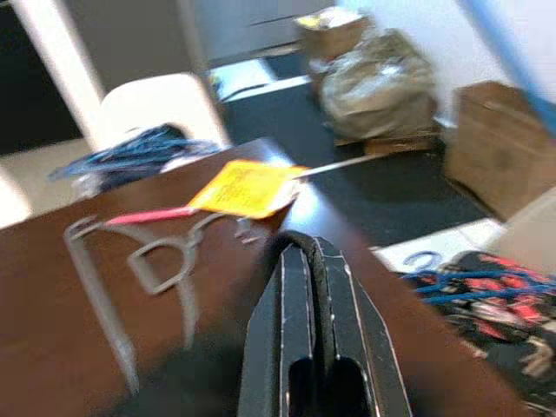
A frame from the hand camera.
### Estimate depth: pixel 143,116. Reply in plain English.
From the lens, pixel 143,116 is about 91.7 cm away.

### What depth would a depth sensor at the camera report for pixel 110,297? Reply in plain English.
The range from the camera to pixel 110,297 is 38.3 cm.

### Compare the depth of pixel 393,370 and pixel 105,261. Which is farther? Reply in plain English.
Looking at pixel 393,370 and pixel 105,261, the one further back is pixel 105,261.

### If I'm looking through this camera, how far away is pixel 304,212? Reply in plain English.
The camera depth at pixel 304,212 is 45.5 cm.

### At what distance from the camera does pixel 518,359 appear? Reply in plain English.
From the viewpoint of this photo, pixel 518,359 is 41.1 cm away.

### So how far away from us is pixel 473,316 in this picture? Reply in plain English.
In camera coordinates, pixel 473,316 has a depth of 48.3 cm.

